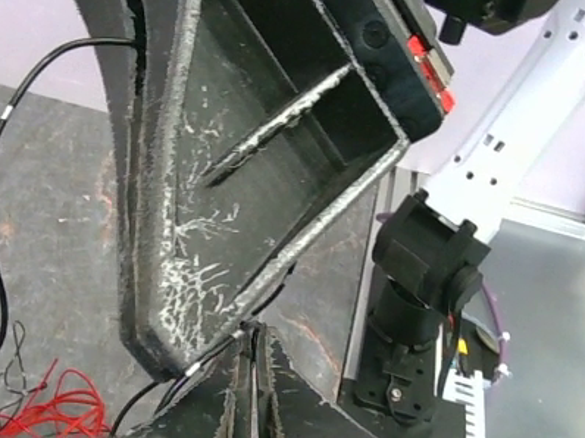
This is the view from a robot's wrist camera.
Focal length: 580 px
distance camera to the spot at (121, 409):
44.2 cm
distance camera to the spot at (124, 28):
12.9 cm
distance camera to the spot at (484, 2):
23.8 cm
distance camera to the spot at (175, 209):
10.5 cm
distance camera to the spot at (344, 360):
52.9 cm
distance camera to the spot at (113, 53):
13.1 cm
